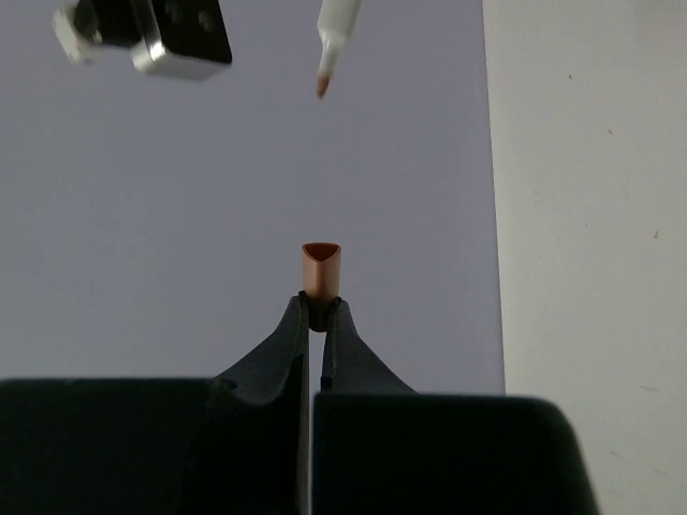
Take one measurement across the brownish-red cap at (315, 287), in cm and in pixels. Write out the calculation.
Actual span ≈ 1.2 cm
Opposite edges: (303, 287), (338, 287)
Span in the image = 338 - 303 = 35 px
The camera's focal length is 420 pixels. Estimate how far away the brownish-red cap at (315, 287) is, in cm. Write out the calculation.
Depth = focal length · actual span / span in the image = 420 · 1.2 / 35 = 14.4 cm
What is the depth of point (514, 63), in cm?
57.6
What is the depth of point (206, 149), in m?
0.672
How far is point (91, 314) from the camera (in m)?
0.650
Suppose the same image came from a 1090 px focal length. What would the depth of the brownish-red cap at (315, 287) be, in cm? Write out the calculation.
Depth = focal length · actual span / span in the image = 1090 · 1.2 / 35 = 37.4 cm
